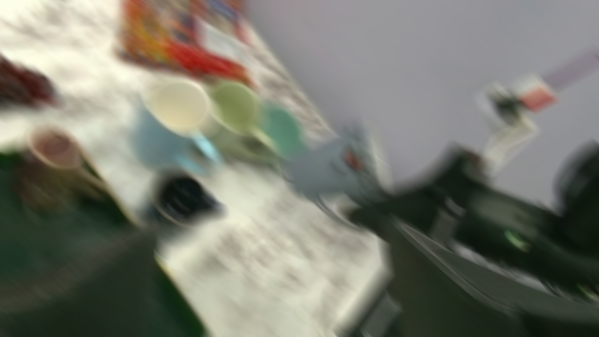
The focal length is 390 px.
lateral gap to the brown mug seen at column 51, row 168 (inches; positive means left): +9
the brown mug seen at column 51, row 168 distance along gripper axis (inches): 7
